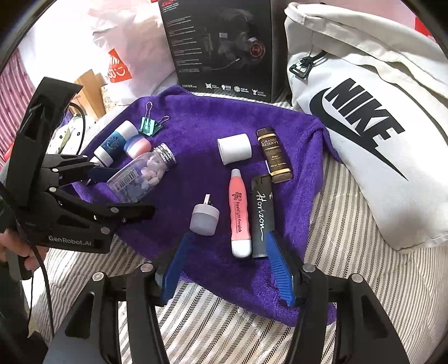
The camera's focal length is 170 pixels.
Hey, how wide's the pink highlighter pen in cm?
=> 1.5 cm
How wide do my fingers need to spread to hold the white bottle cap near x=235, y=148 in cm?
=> 3.3 cm
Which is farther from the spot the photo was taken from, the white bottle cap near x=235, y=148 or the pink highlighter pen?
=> the white bottle cap
